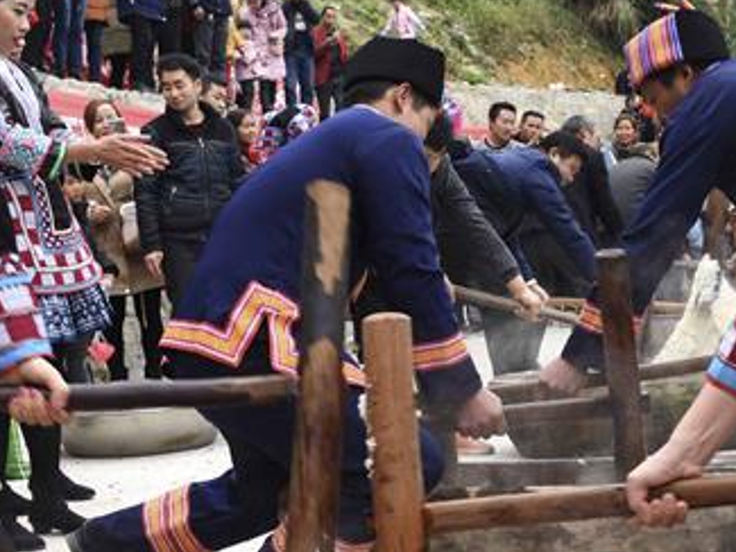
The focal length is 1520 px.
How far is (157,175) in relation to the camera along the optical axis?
26.3 ft

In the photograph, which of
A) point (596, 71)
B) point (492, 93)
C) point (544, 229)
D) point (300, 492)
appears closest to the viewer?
point (300, 492)

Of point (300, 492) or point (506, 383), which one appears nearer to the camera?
point (300, 492)

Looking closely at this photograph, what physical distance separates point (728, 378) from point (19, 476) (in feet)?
13.7

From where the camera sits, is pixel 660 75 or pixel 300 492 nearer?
pixel 300 492

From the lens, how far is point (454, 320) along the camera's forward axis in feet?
13.4

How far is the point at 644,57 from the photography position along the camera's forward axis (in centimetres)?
493

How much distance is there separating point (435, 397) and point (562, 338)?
22.7ft

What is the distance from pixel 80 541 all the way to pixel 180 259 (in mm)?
3451

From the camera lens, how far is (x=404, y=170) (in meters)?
3.95

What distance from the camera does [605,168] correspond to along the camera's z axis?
10.9 meters

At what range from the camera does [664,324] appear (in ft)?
25.4

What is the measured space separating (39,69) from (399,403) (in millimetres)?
10047

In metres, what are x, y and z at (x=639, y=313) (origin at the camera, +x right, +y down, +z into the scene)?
(0.96, 0.13, 5.29)

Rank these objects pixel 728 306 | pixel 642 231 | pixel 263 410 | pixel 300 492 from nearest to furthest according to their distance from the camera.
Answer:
pixel 300 492 < pixel 263 410 < pixel 642 231 < pixel 728 306

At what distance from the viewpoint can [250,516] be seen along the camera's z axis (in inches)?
164

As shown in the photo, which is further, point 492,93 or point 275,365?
point 492,93

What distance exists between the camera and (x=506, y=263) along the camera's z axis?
25.2 feet

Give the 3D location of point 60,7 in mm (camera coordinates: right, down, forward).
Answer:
(-2368, -2081, 12261)

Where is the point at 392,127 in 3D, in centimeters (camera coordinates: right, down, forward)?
(7, -38, 396)

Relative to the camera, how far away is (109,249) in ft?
26.0

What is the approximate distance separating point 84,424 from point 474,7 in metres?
20.0

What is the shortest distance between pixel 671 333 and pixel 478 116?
13.4m
